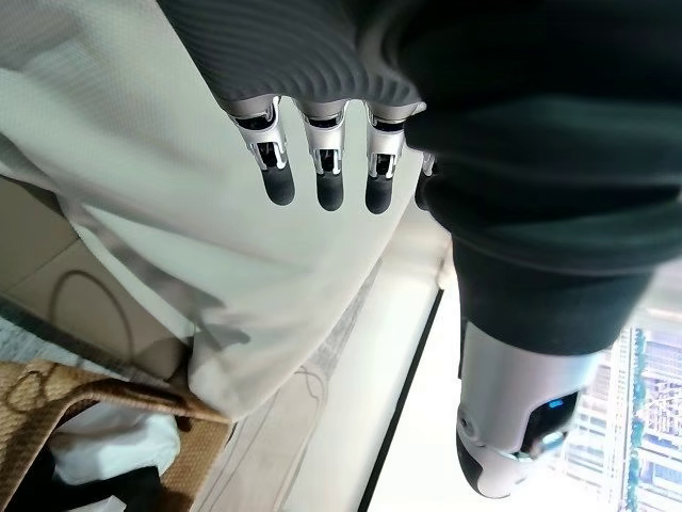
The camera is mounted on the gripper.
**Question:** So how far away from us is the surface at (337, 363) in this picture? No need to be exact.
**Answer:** roughly 121 centimeters

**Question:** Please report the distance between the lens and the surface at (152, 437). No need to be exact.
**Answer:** roughly 46 centimeters

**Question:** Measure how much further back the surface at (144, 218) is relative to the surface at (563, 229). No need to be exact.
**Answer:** roughly 23 centimeters

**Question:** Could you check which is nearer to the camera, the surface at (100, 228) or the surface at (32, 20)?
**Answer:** the surface at (32, 20)

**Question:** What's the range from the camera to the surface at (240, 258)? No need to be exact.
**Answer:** roughly 33 centimeters

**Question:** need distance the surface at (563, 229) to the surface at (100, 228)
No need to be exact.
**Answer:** roughly 38 centimeters

